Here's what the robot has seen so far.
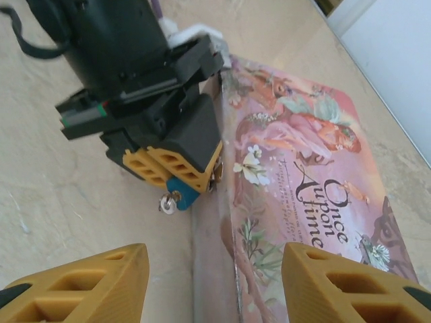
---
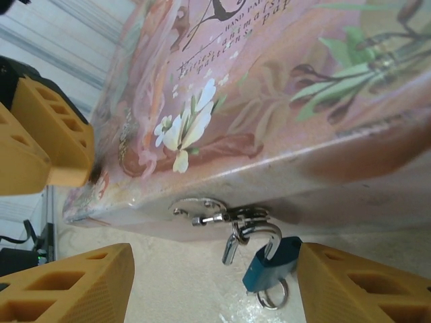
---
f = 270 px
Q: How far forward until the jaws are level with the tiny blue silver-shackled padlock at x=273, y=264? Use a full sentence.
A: Looking down the gripper's axis, the fingertips are behind the tiny blue silver-shackled padlock at x=273, y=264 by 1.2 cm.
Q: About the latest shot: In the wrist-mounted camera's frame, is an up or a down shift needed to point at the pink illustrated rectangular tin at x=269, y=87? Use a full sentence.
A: To aim directly at the pink illustrated rectangular tin at x=269, y=87, the end effector must shift, in its own camera frame, up.
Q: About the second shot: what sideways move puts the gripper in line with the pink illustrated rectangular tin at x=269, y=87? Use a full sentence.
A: Taken left-right from the claw, the pink illustrated rectangular tin at x=269, y=87 is located 1.3 cm right.
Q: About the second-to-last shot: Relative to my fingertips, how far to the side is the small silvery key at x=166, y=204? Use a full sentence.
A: Measured left/right from the fingertips, the small silvery key at x=166, y=204 sits 3.4 cm left.
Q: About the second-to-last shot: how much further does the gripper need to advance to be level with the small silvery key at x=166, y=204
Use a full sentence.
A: The small silvery key at x=166, y=204 lies ahead of the gripper tips, along the gripper axis, by 7.9 cm.
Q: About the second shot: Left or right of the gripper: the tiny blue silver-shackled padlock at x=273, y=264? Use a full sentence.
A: Horizontally, the tiny blue silver-shackled padlock at x=273, y=264 is offset from the gripper to the right.
